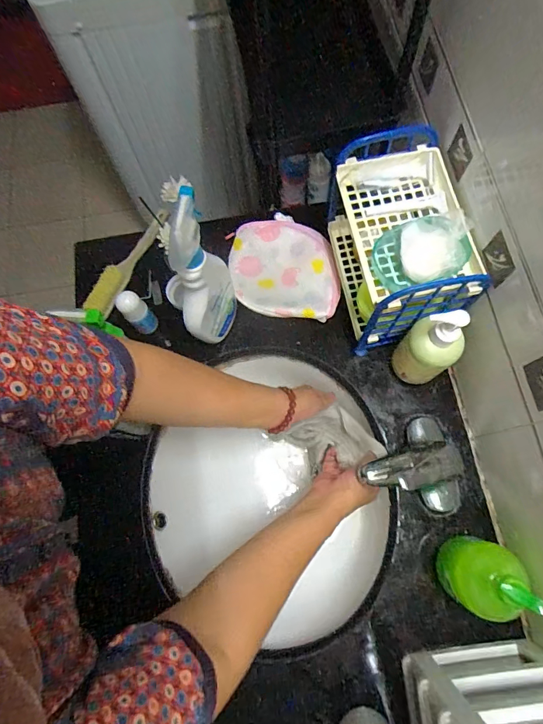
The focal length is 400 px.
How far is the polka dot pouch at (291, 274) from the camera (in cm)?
67.8
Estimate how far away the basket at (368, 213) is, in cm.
57.5
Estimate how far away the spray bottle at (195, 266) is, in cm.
53.9
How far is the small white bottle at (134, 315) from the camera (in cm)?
62.9
